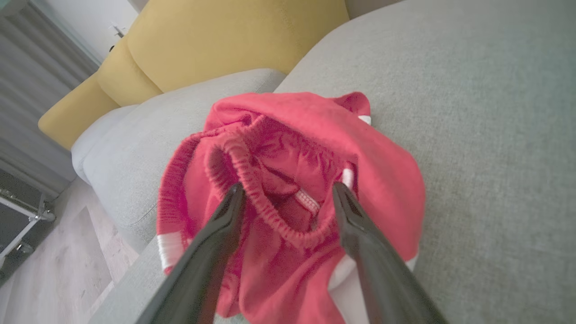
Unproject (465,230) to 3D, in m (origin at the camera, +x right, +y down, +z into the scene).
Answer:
(0.095, 0.032, 0.116)

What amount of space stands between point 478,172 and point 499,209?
26 millimetres

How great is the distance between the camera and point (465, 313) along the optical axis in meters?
0.10

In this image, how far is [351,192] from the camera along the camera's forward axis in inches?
3.79

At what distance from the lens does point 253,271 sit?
0.11 m

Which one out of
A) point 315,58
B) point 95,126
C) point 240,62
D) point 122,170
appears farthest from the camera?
point 95,126

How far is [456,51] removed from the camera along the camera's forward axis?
0.21 m

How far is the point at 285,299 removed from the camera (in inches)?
3.90

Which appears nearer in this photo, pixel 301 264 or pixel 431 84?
pixel 301 264

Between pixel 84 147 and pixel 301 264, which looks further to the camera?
pixel 84 147

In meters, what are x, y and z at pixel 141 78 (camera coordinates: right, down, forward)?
(-0.898, -0.576, 1.319)

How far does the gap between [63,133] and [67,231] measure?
0.97 metres

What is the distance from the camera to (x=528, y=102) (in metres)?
0.15

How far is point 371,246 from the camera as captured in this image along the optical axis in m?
0.07

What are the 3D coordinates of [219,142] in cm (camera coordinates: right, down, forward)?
(-3.3, -1.4, 10.6)

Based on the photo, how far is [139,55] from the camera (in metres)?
1.13

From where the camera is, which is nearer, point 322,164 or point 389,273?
point 389,273

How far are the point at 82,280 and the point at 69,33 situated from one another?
2.77 metres

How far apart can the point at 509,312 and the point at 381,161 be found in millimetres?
86

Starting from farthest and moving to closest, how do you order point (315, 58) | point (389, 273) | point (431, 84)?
point (315, 58) > point (431, 84) > point (389, 273)

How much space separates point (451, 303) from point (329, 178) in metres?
0.08

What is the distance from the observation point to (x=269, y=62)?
665mm
